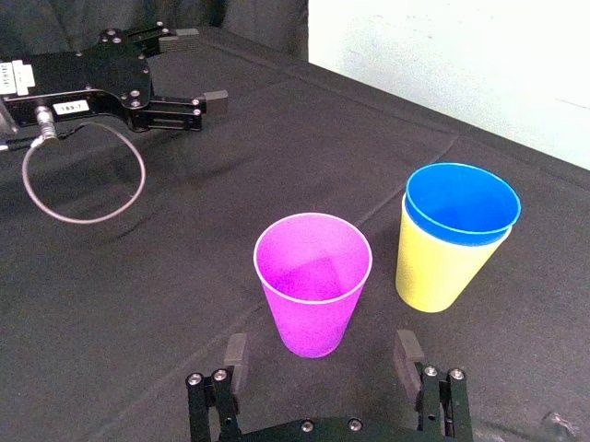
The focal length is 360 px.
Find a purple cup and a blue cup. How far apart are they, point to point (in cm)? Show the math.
Purple cup: pixel (312, 257), depth ≈ 24.0 cm
Blue cup: pixel (457, 202), depth ≈ 24.6 cm
Offset in the image plane ≈ 10.6 cm
Depth offset = 24.6 - 24.0 = 0.6 cm
Straight-line distance = sqrt(offset in the image plane^2 + depth offset^2) = sqrt(10.6^2 + 0.6^2) = 10.6 cm
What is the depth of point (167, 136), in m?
0.434
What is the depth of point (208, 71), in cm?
56.7
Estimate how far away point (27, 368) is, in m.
0.236
